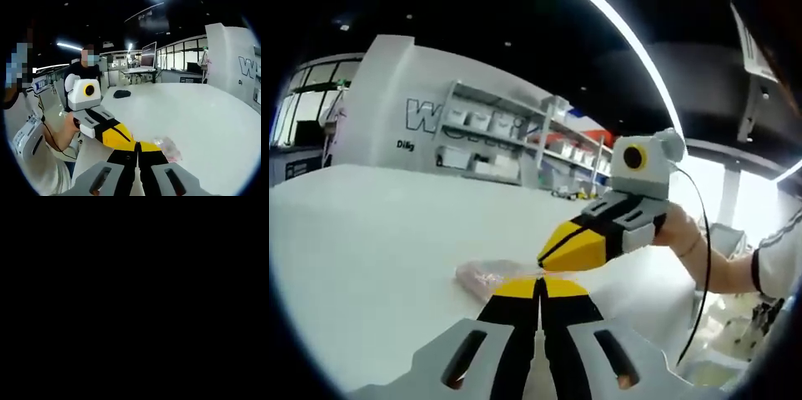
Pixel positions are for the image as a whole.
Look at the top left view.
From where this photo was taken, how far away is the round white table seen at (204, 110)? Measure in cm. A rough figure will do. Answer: Roughly 31 centimeters from the viewpoint.
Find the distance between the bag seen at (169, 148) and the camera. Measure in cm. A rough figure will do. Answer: Its depth is about 17 centimeters.
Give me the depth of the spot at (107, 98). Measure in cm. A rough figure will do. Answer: Depth: 48 centimeters.
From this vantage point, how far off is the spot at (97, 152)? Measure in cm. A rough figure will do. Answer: 16 centimeters, roughly.
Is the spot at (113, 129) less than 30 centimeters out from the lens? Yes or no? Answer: Yes
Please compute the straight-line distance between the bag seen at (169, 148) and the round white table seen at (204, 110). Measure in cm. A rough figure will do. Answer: Roughly 29 centimeters in a straight line.
